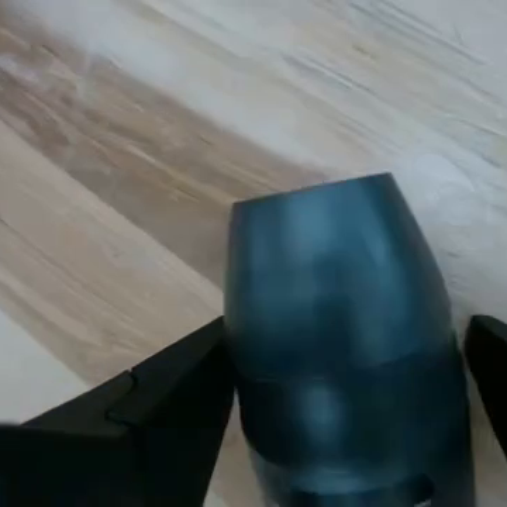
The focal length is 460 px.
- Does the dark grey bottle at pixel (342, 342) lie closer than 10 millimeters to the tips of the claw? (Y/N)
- N
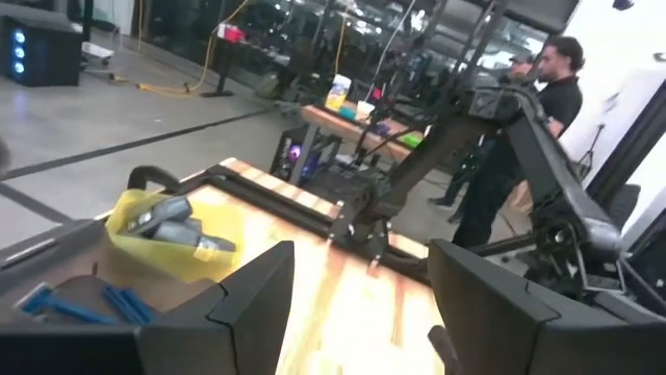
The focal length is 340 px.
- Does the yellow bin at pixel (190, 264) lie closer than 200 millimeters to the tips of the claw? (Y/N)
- N
